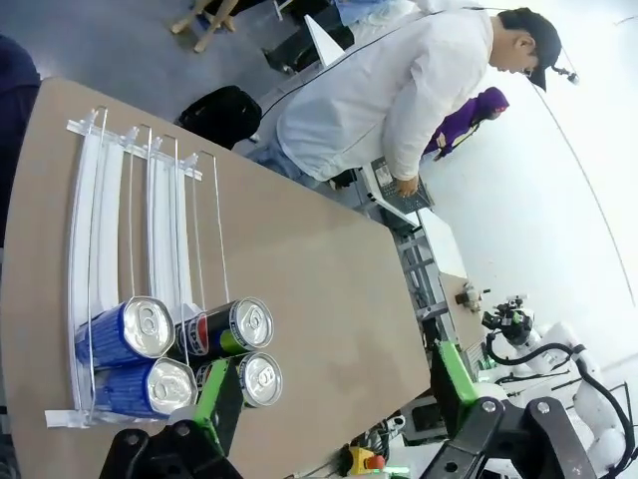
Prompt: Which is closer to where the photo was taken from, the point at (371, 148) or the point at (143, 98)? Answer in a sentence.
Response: The point at (371, 148) is the nearer one.

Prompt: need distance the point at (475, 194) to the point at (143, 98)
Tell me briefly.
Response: roughly 4.13 m

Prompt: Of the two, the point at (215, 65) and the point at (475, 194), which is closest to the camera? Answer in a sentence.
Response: The point at (215, 65) is closer to the camera.

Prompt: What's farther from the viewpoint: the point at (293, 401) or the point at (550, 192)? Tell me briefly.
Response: the point at (550, 192)

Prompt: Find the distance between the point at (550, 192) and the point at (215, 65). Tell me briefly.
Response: 4.06 m

